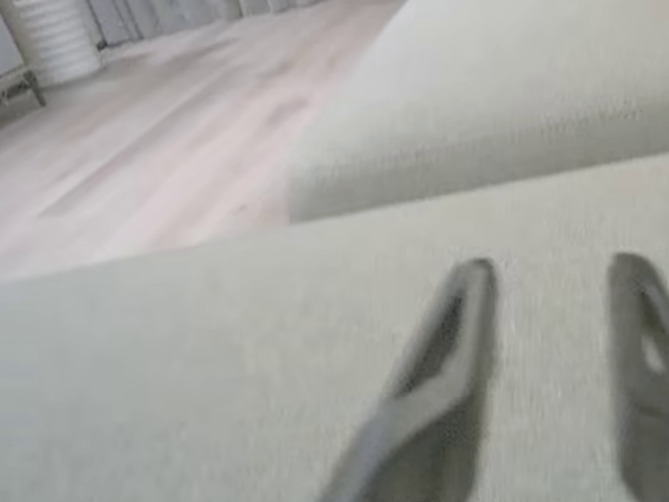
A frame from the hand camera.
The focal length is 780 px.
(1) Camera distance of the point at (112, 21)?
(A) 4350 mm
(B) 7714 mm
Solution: A
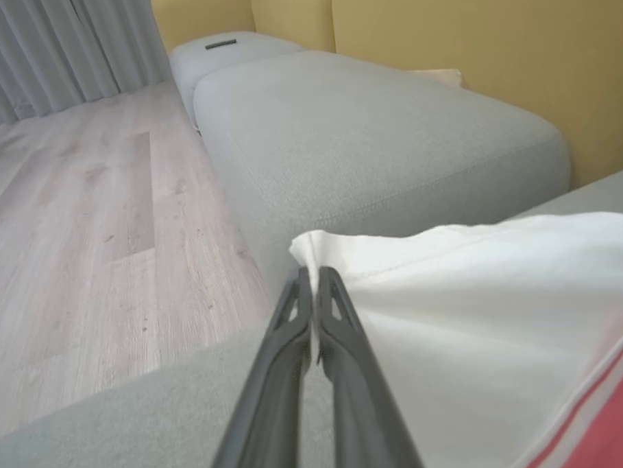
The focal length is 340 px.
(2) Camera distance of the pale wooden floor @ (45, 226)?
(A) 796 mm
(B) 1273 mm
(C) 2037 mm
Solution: B
